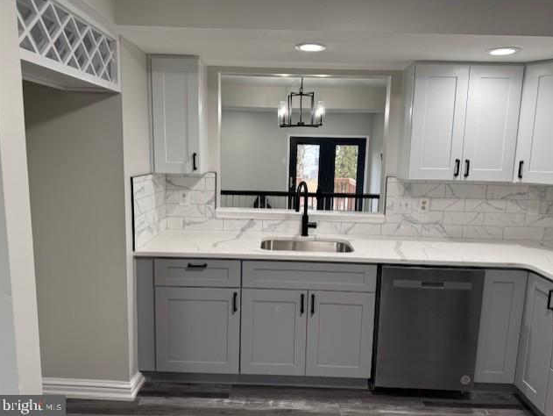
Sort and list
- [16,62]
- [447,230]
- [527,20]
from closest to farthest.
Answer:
[16,62] → [527,20] → [447,230]

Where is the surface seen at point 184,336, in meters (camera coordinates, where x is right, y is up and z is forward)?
(-0.58, -0.81, 2.42)

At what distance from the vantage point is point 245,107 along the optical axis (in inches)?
223

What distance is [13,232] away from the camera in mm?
1257

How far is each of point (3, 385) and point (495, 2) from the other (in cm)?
264

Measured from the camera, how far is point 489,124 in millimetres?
2517

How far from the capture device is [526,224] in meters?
2.86

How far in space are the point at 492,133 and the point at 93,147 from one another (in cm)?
247

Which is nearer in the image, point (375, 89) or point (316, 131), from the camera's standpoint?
point (375, 89)

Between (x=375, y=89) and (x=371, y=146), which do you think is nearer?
(x=375, y=89)

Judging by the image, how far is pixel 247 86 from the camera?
5.58 metres

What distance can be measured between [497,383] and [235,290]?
174 centimetres

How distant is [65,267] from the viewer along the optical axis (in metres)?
2.22

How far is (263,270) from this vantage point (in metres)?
2.34

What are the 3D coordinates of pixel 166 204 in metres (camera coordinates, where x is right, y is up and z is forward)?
(-0.84, 0.03, 2.95)

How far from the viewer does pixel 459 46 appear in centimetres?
212

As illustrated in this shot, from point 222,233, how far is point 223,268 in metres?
0.61

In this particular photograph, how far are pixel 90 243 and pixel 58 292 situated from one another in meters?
0.36

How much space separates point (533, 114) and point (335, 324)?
6.01 ft

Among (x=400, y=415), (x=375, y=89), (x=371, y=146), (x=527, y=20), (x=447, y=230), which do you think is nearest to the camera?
(x=527, y=20)

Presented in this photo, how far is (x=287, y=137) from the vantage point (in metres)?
7.44

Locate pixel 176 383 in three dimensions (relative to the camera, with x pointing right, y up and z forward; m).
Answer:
(-0.65, -1.15, 2.51)

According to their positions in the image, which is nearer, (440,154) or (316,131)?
(440,154)
